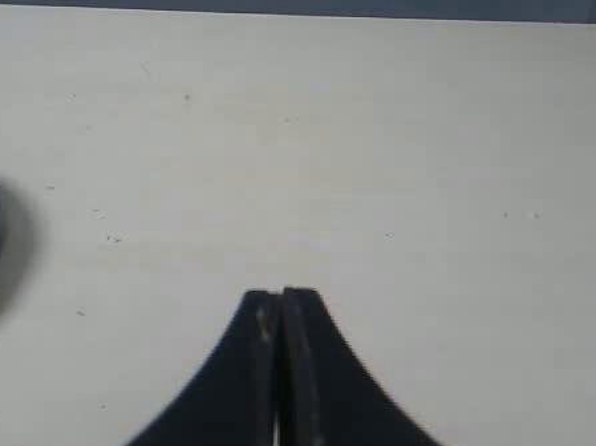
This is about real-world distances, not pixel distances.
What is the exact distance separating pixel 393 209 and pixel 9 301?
0.233 metres

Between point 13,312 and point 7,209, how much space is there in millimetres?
89

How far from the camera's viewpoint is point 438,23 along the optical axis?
66.0 centimetres

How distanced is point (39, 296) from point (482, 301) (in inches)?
9.45

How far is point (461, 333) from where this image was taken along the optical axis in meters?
0.349

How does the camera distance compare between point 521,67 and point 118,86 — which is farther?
point 521,67

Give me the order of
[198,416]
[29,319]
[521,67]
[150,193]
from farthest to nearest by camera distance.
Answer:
[521,67], [150,193], [29,319], [198,416]

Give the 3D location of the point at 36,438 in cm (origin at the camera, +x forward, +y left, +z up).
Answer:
(29.4, 11.3, -9.3)

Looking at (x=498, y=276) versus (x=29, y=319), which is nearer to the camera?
(x=29, y=319)

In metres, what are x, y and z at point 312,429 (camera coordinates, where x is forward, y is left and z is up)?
(0.076, -0.002, -0.023)

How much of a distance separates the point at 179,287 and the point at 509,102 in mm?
325

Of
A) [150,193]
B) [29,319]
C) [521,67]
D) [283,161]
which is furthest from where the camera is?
[521,67]

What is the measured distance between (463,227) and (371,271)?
7.5 centimetres

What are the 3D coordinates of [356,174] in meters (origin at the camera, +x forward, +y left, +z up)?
(0.453, -0.041, 0.034)

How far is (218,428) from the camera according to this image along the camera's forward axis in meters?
0.075

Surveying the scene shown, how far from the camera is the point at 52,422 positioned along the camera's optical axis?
300mm

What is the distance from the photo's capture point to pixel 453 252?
1.302 ft

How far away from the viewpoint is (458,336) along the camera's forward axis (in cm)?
34.9

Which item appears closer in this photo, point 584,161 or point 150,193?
point 150,193

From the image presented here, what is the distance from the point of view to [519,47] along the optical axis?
623 millimetres

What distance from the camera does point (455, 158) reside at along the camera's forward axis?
0.473 meters

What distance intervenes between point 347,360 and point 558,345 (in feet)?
0.941

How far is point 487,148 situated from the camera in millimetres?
485
